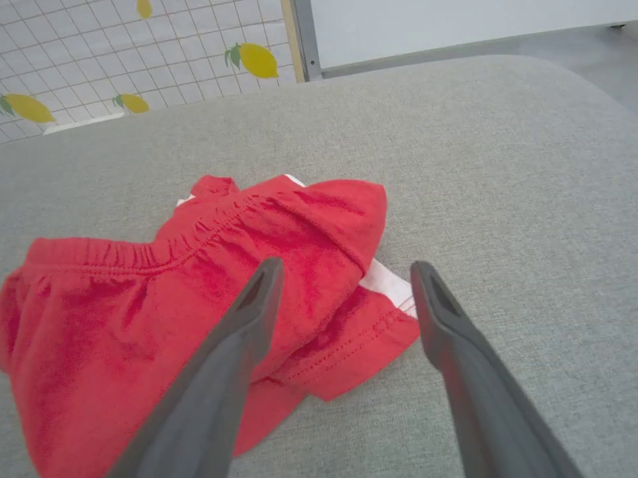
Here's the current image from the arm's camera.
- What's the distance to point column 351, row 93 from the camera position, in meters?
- Around 0.333 m
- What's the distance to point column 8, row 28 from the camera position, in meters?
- Around 0.693 m
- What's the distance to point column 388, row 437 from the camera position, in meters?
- Around 0.148 m
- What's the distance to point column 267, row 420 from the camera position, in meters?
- Around 0.159 m
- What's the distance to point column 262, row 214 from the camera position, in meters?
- Around 0.180 m
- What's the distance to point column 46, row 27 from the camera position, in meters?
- Around 0.702 m
